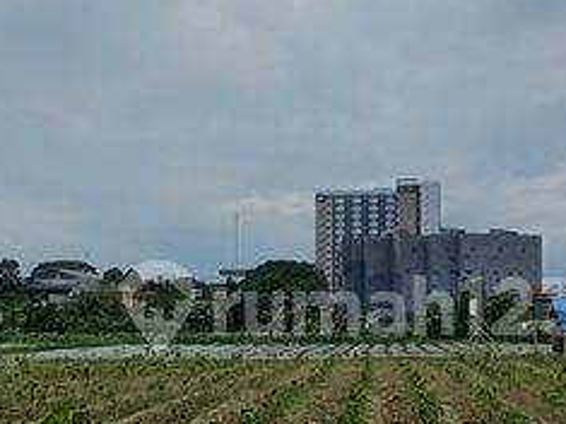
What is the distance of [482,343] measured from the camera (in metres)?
32.5

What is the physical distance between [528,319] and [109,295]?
22.8 metres

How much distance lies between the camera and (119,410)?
12.0 m

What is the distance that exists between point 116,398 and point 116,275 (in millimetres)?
48492

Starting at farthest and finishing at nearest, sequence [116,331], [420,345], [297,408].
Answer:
[116,331] > [420,345] > [297,408]

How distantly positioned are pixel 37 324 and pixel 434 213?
43395 millimetres

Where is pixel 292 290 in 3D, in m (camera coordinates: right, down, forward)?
(0.68, 4.73, 47.80)

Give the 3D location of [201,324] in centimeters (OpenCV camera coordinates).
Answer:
(-410, 588, 4202)

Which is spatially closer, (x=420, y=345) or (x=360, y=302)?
(x=420, y=345)

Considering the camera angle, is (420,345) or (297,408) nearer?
(297,408)

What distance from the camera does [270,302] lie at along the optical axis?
4293 centimetres

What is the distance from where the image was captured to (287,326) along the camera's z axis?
40.3m

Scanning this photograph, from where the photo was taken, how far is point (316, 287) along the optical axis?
5127 centimetres

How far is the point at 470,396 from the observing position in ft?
44.1

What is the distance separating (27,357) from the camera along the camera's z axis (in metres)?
24.7

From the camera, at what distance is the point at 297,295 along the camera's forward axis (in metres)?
44.3

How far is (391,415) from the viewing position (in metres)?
11.2

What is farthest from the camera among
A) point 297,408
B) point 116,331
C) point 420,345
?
point 116,331

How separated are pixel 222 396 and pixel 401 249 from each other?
42.6 metres

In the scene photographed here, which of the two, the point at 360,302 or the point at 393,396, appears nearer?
the point at 393,396

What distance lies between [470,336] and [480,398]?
2363 centimetres

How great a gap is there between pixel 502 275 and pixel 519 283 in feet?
45.6

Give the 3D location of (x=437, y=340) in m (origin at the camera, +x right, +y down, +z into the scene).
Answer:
(6.95, 5.82, 35.63)
